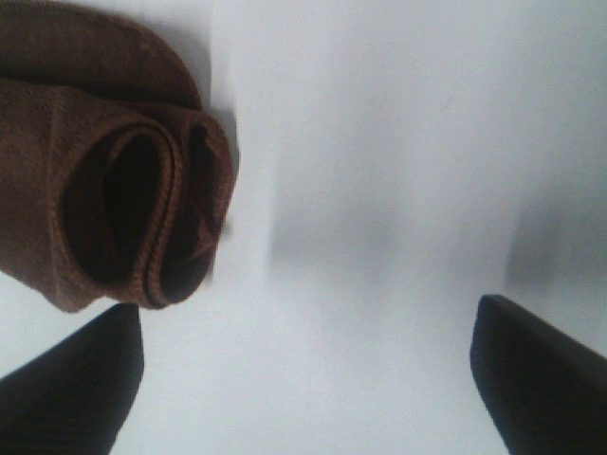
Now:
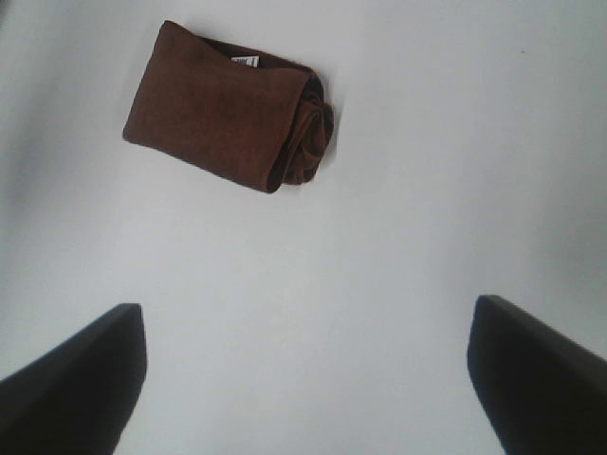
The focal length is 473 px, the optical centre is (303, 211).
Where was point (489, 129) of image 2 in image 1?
out of view
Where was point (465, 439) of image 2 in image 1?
out of view
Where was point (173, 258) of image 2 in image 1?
out of view
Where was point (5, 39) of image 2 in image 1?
out of view
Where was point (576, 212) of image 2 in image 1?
out of view
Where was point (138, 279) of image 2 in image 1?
out of view
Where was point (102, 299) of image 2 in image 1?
out of view
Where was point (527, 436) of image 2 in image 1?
on the gripper
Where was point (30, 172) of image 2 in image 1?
out of view
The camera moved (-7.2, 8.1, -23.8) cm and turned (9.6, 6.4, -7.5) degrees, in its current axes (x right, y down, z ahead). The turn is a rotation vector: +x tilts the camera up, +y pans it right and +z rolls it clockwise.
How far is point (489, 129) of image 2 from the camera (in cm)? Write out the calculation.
Match in image 1: out of view, so can't triangulate
Depth ≈ 37.8 cm
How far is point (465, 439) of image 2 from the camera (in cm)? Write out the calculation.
Match in image 1: out of view, so can't triangulate
Depth ≈ 36.7 cm
